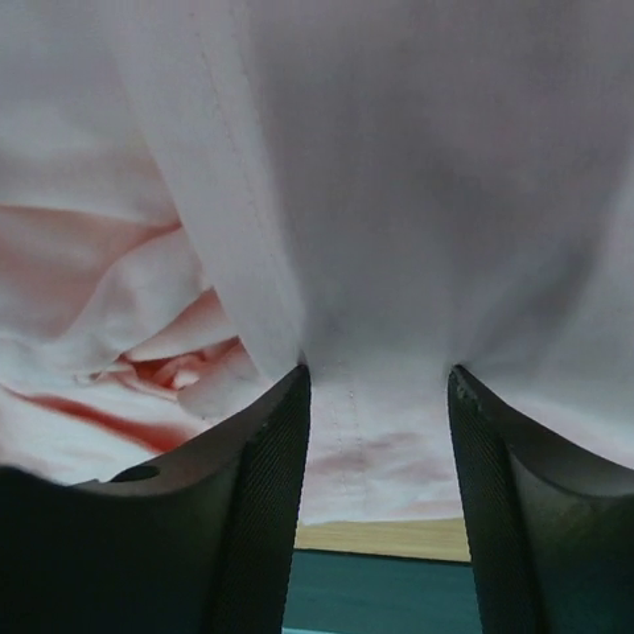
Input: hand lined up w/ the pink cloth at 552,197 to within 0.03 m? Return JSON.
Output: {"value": false}
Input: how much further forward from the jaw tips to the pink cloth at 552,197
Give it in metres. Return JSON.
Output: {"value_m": 0.005}
